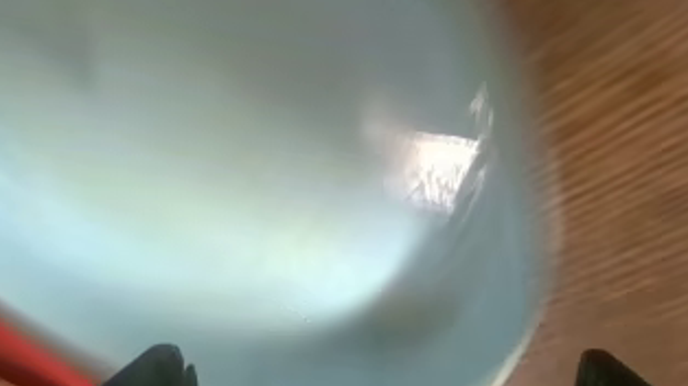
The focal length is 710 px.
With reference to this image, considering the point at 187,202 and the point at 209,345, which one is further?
the point at 209,345

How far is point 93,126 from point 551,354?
0.397 feet

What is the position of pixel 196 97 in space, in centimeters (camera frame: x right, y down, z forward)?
(-3.1, -2.0, 14.9)

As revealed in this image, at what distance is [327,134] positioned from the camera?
144 millimetres

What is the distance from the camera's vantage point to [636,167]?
0.130 metres

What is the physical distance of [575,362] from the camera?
0.570 ft

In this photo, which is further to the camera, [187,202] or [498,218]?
[187,202]

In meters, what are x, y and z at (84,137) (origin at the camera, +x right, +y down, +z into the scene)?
(-0.060, -0.013, 0.168)

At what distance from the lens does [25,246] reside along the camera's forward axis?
20.0 cm

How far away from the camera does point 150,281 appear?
19.6 centimetres

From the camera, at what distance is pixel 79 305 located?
0.204m

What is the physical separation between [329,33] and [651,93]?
0.189ft

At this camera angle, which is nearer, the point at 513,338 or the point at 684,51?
the point at 684,51

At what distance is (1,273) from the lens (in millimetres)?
201

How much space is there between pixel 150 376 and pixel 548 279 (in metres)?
0.097

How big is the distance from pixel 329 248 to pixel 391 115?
0.146ft

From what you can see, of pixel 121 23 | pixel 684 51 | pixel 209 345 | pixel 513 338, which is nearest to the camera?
pixel 684 51

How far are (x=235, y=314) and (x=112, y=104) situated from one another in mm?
67

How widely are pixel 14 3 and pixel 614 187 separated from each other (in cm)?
12.7

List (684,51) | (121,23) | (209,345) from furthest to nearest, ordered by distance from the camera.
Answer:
1. (209,345)
2. (121,23)
3. (684,51)

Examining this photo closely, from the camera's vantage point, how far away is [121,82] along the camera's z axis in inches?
6.00

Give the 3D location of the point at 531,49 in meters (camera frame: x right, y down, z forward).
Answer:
(0.032, -0.025, 0.119)

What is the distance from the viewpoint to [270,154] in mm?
153
